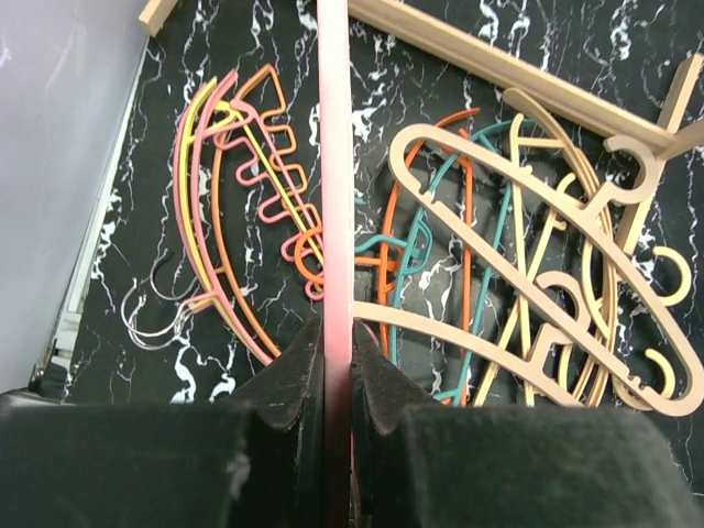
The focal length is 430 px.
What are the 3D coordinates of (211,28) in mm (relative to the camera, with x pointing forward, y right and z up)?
(499, -155, 279)

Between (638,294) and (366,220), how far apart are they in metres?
0.305

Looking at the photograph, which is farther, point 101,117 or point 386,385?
point 101,117

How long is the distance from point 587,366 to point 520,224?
17.2 centimetres

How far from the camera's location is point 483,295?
447 millimetres

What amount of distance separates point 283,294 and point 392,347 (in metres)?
0.129

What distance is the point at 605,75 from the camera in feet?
1.724

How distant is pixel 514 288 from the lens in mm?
449

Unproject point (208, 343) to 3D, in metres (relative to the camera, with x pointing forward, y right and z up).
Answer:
(0.450, -0.142, -0.080)

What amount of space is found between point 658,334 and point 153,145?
0.607 m

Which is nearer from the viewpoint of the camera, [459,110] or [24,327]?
[24,327]

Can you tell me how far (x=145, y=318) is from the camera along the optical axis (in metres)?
0.450

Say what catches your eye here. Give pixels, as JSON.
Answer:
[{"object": "thin pink plastic hanger", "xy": [333, 165]}]

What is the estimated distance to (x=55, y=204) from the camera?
1.425ft

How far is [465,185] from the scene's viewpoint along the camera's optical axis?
1.563ft

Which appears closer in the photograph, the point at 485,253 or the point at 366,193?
the point at 485,253

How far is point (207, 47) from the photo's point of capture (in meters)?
0.495

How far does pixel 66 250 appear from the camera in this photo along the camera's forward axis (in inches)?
17.98
